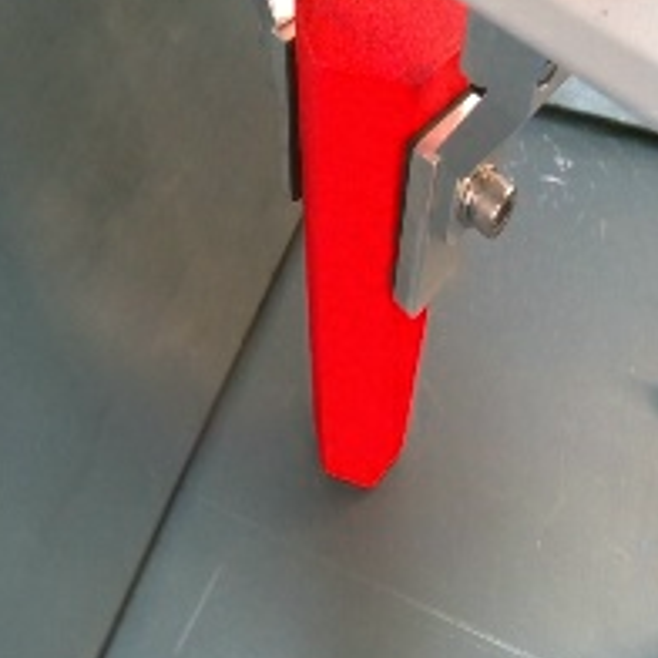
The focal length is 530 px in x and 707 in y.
Query: camera to point [169, 438] distance pls
Measure in meters. Number only.
Result: 0.223
Query: Is point [41, 404] less than 0.44m from the camera?
Result: yes
Query: Camera-to-point [431, 562] range? Measure in meters. Number only.
Result: 0.215
Query: How far does point [48, 216] lie from the point of view of this shot? Measure in meters. Number only.
Result: 0.201
Query: I want to know how far point [377, 417] is from the camera. Measure in meters. Number only.
Result: 0.189
Query: Tell me how far it is between point [411, 595] and point [431, 562]. Measure in meters. Number only.
Result: 0.014
Query: Could you estimate how far point [411, 595] is from the camera? Measure in meters. Number only.
Result: 0.209
